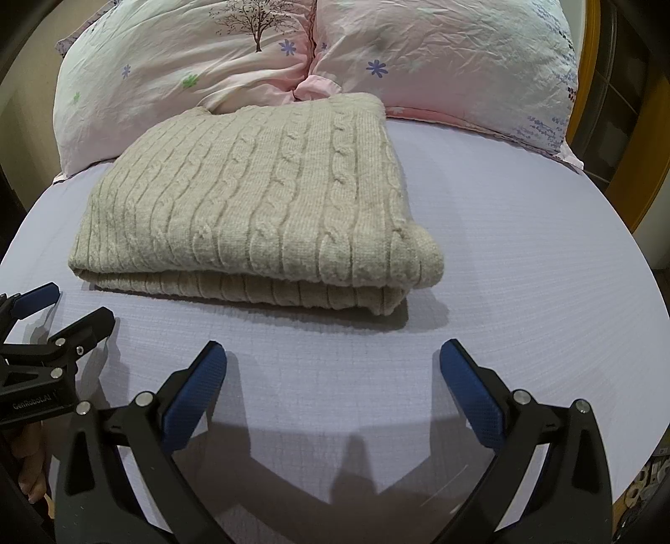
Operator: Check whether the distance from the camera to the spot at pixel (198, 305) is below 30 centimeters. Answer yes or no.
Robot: Yes
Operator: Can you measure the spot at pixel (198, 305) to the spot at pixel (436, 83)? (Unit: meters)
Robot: The distance is about 0.348 meters.
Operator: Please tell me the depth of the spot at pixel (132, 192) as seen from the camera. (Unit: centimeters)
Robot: The depth is 10.5 centimeters.
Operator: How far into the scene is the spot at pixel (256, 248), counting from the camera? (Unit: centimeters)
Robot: I'd estimate 9.1 centimeters.
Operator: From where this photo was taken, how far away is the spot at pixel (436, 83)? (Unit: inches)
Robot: 9.6 inches from the camera.
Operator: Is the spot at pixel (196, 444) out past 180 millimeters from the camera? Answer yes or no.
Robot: No
